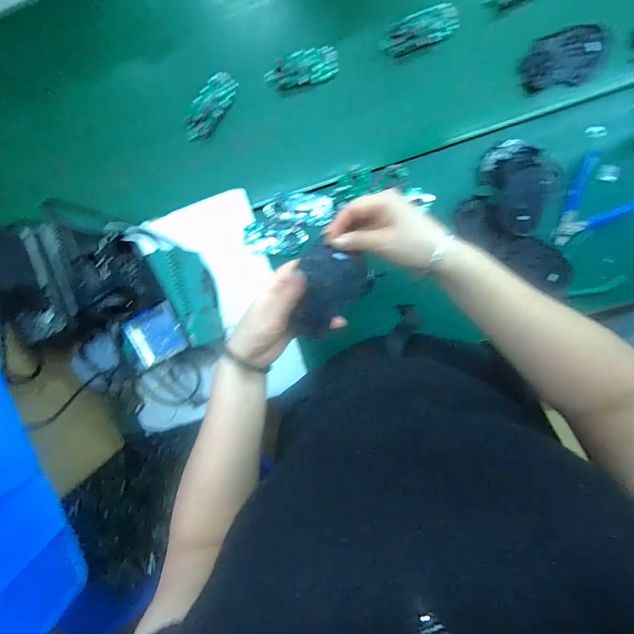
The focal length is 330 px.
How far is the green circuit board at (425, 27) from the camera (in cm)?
46.4
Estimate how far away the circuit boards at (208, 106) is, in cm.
50.2
